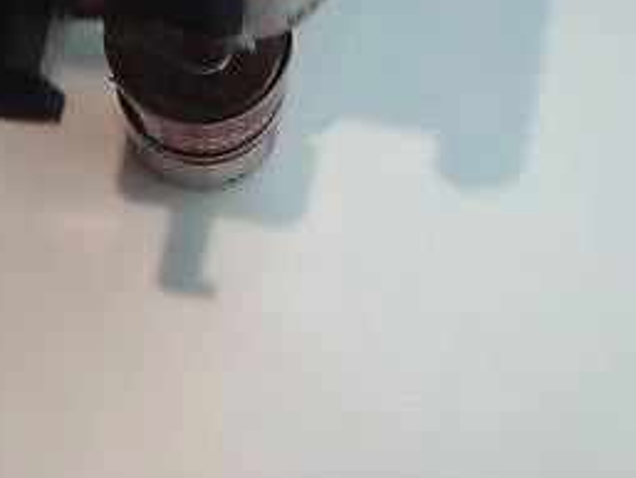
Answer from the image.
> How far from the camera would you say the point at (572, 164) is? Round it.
Roughly 40 cm.
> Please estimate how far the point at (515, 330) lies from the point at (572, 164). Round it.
6 cm or so.
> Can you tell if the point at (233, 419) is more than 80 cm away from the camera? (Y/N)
N
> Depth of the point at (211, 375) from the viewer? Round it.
Its depth is about 37 cm.
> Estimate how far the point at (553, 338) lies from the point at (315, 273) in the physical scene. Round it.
About 8 cm apart.
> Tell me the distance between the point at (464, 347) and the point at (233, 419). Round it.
About 8 cm.
